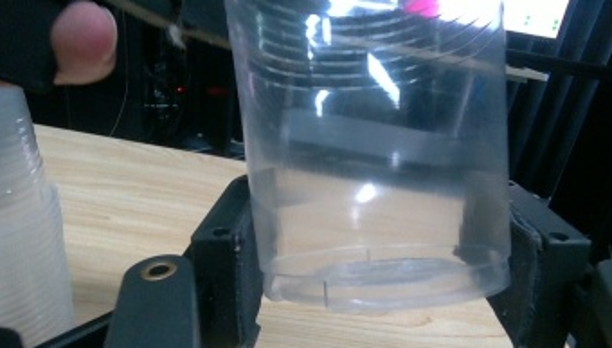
* **greater camera distance (the point at (328, 53), the point at (94, 206)):** The point at (94, 206)
* **the point at (369, 271) z-depth:** 0.067 meters
* **camera depth of the point at (522, 67):** 1.153 meters
